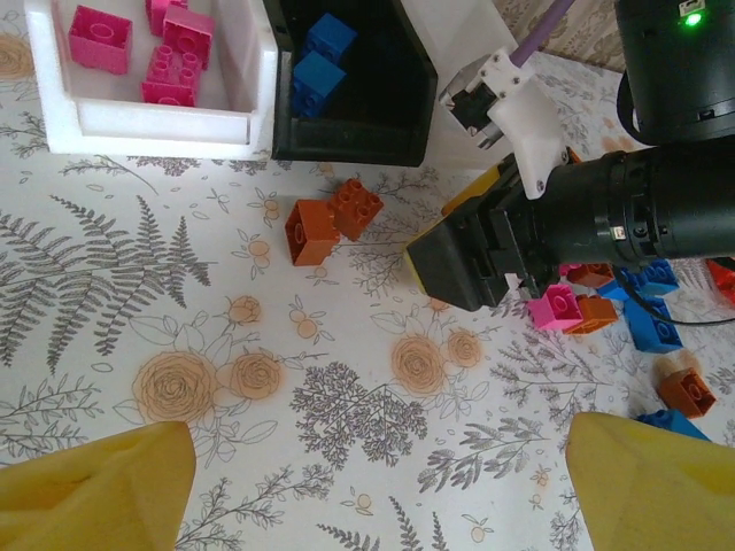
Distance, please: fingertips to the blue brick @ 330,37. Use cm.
36 centimetres
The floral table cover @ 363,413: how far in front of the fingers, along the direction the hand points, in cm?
13 centimetres
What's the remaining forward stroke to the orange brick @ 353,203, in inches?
9 inches
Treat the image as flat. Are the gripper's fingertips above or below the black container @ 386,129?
below
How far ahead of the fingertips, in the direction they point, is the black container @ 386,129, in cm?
27 centimetres
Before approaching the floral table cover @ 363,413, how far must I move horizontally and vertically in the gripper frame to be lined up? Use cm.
left: 1 centimetre and down: 12 centimetres
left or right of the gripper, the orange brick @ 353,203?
left
